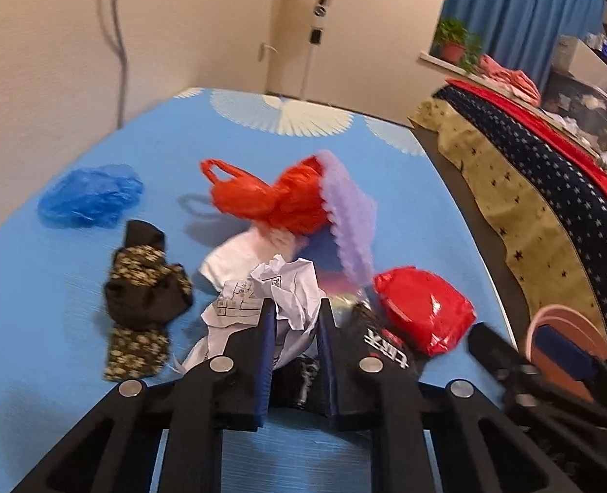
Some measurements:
Q: Looking at this photo, what's the depth of the spot at pixel column 249, row 193?
A: 20.7 cm
Q: Give me the range from the camera to the spot at pixel column 105, row 73.
A: 25.7 cm
Q: What's the camera's distance to the spot at pixel column 425, row 389?
A: 7.2 cm
Q: The spot at pixel column 470, row 432 nearer to the lens than the spot at pixel column 206, row 249? Answer yes or no.
A: Yes
